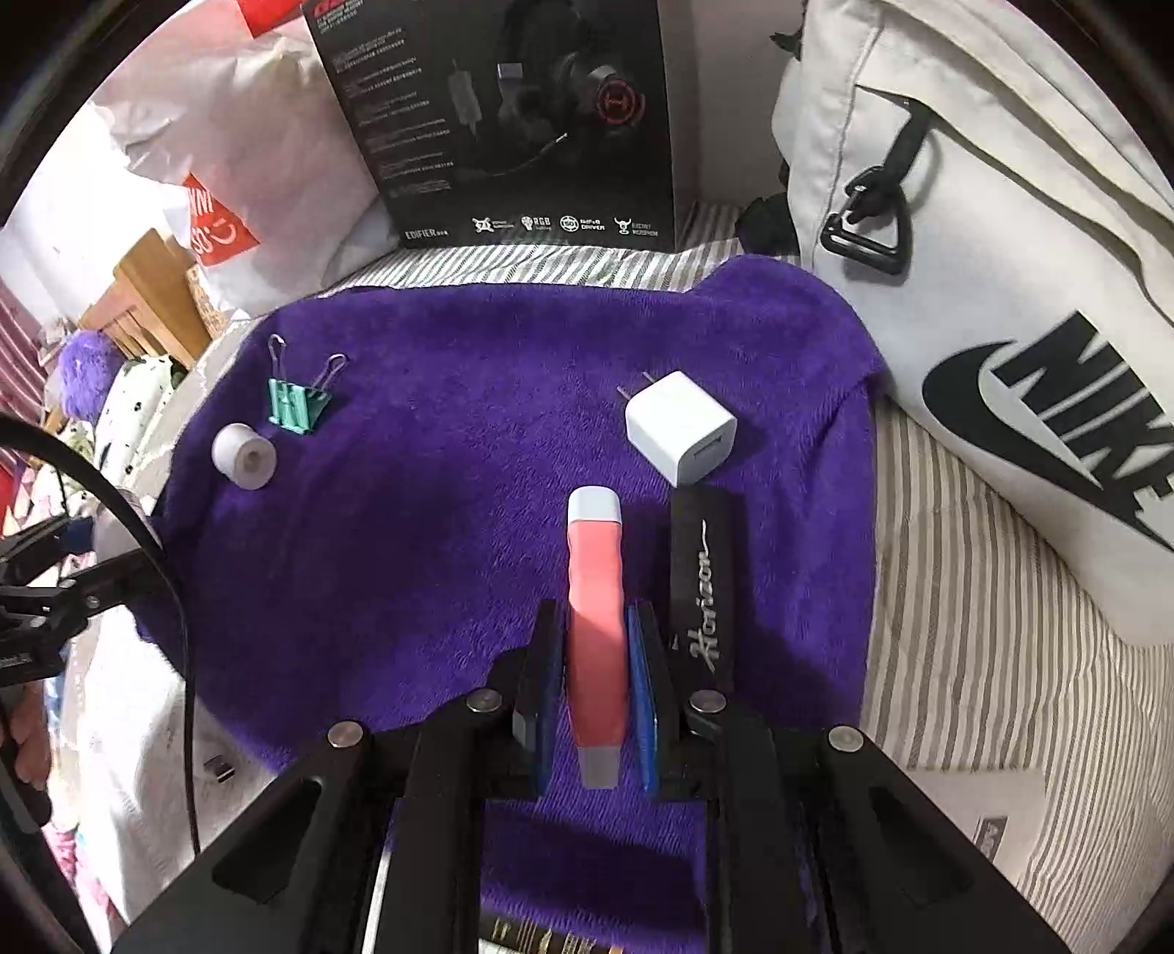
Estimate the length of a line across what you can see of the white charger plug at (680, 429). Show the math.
Physical size ≈ 3.8 cm
Opposite edges: (640, 390), (718, 466)
Size in the image = √((718 - 640)² + (466 - 390)²) = 109 px
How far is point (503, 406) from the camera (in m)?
0.19
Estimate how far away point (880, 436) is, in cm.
16.5
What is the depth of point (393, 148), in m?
0.21
